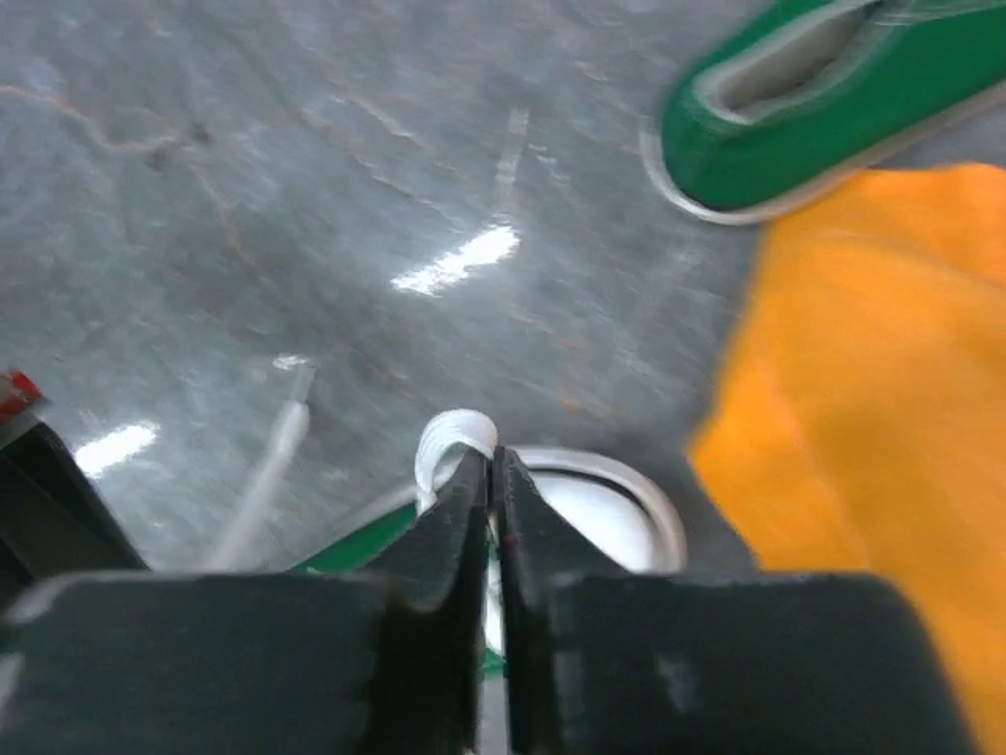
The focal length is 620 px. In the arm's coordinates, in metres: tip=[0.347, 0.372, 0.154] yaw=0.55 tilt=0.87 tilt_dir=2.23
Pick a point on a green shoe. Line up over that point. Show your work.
Green shoe: pixel (822, 87)
Where the gripper would land: (533, 422)
Error right in the image ≈ 0.107 m
Error up in the image ≈ 0.122 m
Image right, in the arm's axes = (cos(yaw), sin(yaw)) = (cos(0.55), sin(0.55)) = (0.853, 0.523)
Image up, in the arm's axes = (-sin(yaw), cos(yaw)) = (-0.523, 0.853)
Move = error right × image right + error up × image up = 0.107 × (0.853, 0.523) + 0.122 × (-0.523, 0.853) = (0.027, 0.160) m
Target = tip + move = (0.347, 0.372) + (0.027, 0.160) = (0.374, 0.532) m
Distance to move = √(0.027² + 0.160²) = 0.162 m
Lined up before the move (within 0.02 m)? 0.162 ≥ 0.02, so no
